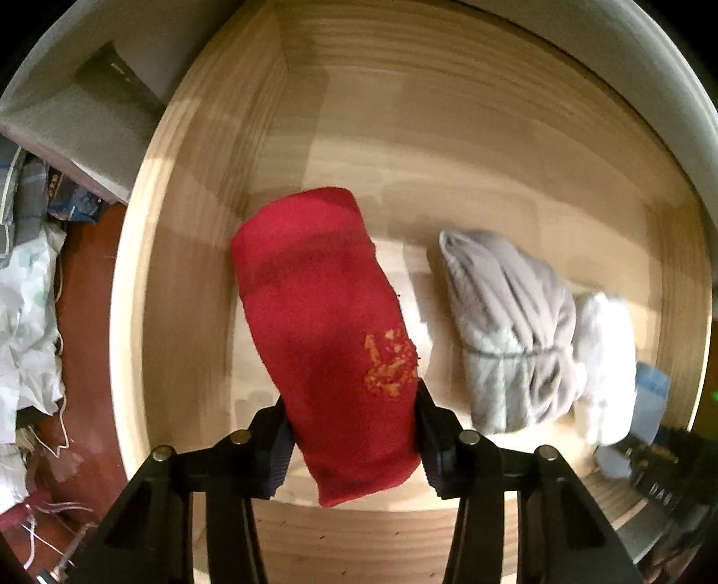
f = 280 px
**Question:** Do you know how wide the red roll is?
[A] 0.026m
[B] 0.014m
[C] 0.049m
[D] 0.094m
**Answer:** [C] 0.049m

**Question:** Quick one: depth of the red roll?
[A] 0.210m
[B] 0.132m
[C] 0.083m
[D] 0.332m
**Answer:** [C] 0.083m

